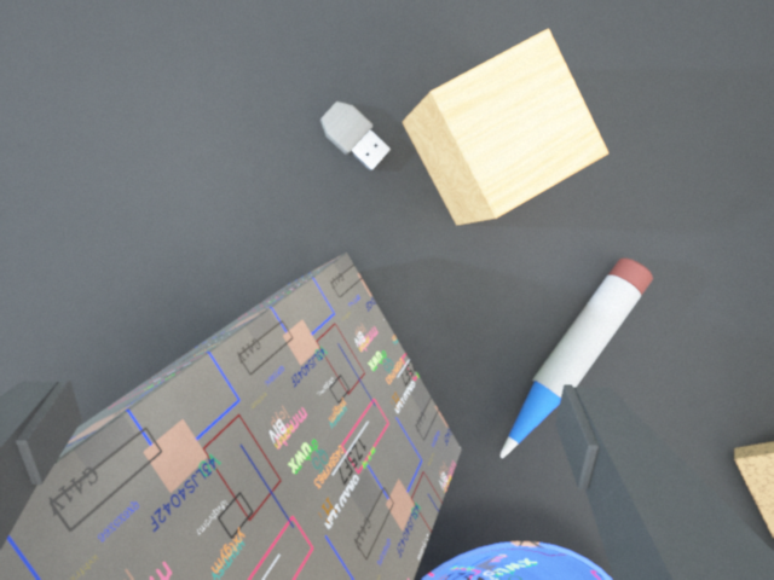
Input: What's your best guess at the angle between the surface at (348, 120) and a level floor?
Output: 1 deg.
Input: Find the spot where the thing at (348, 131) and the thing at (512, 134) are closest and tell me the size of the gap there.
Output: 0.5 in.
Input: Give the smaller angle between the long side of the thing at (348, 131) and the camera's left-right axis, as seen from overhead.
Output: 42 deg.
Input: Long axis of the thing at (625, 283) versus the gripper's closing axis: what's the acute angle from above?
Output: 53 deg.
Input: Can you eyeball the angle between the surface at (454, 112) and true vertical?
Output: 90 deg.
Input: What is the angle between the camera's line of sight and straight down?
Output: 11 deg.
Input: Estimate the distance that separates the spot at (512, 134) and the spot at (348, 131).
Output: 2.8 in.
